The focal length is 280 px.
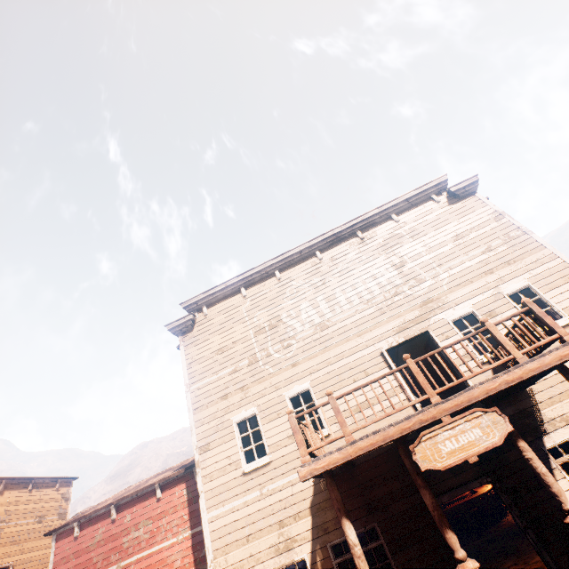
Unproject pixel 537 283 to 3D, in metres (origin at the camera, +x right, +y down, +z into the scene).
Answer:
(8.31, -0.04, 9.35)

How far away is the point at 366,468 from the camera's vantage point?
8.01 m

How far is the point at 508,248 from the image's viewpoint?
1026 centimetres

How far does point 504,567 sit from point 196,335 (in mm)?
12486

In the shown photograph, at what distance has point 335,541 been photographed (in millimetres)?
7352

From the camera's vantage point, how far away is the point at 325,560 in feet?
23.8

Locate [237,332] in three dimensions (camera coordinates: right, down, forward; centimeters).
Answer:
(-191, 195, 1166)

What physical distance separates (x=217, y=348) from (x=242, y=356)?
3.96ft

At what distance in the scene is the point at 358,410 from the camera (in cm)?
884

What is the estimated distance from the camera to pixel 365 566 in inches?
199

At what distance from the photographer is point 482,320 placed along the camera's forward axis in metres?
6.25

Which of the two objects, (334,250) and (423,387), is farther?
(334,250)

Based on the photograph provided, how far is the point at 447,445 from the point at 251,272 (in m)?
9.45

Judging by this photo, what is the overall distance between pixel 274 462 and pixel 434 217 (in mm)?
11048

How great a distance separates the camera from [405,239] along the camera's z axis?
1171cm

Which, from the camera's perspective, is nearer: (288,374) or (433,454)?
(433,454)

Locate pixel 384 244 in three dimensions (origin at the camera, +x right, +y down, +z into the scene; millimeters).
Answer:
(4172, -1650, 11867)

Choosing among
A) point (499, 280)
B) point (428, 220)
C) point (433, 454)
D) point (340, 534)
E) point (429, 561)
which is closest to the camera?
point (433, 454)

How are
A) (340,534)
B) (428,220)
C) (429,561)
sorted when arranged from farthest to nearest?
(428,220)
(340,534)
(429,561)

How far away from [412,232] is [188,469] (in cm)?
1365

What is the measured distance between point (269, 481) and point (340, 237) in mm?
9419

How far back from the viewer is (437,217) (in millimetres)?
11844

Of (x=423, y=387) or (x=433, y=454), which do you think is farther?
(x=423, y=387)
